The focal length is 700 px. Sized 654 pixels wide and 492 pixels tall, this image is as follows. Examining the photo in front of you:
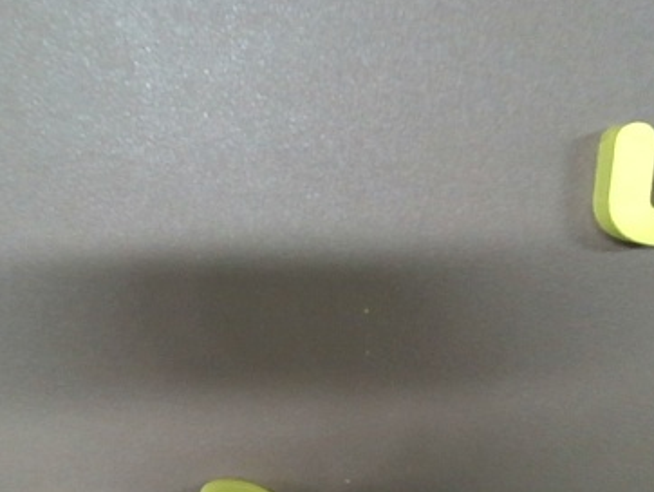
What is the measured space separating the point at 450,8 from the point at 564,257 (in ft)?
0.185

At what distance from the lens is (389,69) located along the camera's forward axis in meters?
0.144

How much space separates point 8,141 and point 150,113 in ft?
0.095

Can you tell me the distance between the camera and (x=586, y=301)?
0.153m

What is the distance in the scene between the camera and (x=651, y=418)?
157 mm

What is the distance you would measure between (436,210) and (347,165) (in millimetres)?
21

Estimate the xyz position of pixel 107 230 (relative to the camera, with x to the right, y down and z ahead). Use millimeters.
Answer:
(-45, -3, 140)

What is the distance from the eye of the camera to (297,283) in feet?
0.478

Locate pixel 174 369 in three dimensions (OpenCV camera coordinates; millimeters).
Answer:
(-32, 26, 144)

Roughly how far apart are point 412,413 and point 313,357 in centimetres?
2.5

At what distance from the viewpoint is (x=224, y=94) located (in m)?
0.141

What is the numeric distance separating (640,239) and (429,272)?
42 mm

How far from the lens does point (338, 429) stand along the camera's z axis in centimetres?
14.9

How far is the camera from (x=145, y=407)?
0.473ft

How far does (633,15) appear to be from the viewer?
0.148 metres

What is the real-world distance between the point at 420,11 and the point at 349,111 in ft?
0.079

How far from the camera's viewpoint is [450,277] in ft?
0.489

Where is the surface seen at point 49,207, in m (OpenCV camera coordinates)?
(-0.056, -0.008, 0.139)
